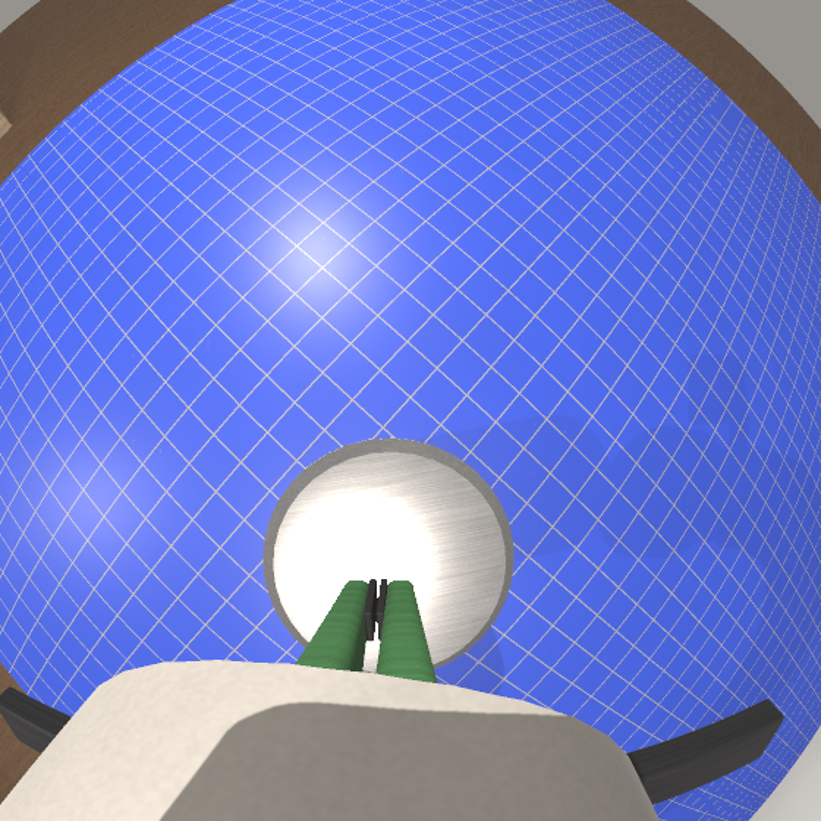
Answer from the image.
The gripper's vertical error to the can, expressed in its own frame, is 0.9 centimetres up.
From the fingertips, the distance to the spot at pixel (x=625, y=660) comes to 23.1 centimetres.
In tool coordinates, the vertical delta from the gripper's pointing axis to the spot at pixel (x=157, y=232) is 14.3 centimetres up.
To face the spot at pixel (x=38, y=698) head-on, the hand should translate 27.0 centimetres to the left and 17.8 centimetres down.
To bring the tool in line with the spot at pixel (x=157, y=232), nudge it left.
